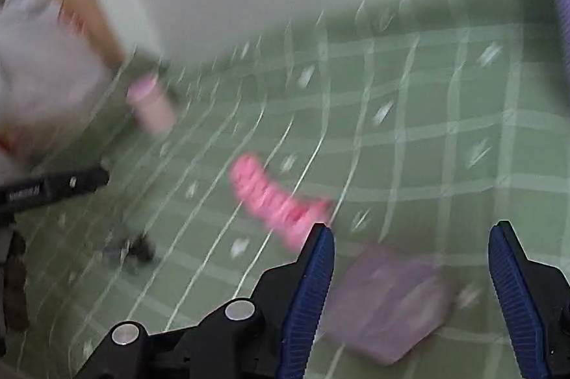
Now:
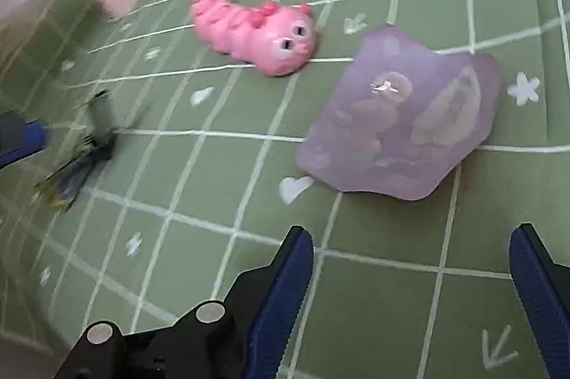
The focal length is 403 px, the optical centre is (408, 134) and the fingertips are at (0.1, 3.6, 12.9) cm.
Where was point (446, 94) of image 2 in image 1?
[417, 290]
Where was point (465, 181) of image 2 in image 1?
[422, 352]
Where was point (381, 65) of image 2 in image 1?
[376, 265]
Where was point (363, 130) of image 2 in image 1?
[359, 307]
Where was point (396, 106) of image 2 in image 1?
[383, 293]
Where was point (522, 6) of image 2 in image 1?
[477, 239]
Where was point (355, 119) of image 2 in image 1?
[355, 298]
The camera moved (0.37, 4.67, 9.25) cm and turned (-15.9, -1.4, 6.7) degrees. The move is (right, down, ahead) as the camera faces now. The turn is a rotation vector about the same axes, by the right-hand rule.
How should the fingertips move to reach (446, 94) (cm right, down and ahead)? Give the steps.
In image 1: (417, 290)
Lens distortion: too large to triangulate
Depth ~ 17.3 cm
Right of the camera = (x - centre x) * depth / focal length = (446 - 408) * 17.3 / 403 = 1.6 cm
Down from the camera = (y - centre y) * depth / focal length = (94 - 134) * 17.3 / 403 = -1.7 cm
From the fingertips = (right, down, depth) - fingertips = (1.6, -1.7, 17.3) - (0.1, 3.6, 12.9) = (1.5, -5.3, 4.4) cm
Would the fingertips close on that exact spot? no
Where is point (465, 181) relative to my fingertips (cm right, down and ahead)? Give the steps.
In image 1: (422, 352)
Lens distortion: too large to triangulate
Depth ~ 15.1 cm
Right of the camera = (x - centre x) * depth / focal length = (465 - 408) * 15.1 / 403 = 2.1 cm
Down from the camera = (y - centre y) * depth / focal length = (181 - 134) * 15.1 / 403 = 1.8 cm
From the fingertips = (right, down, depth) - fingertips = (2.1, 1.8, 15.1) - (0.1, 3.6, 12.9) = (2.0, -1.8, 2.2) cm
Would the fingertips close on that exact spot? no
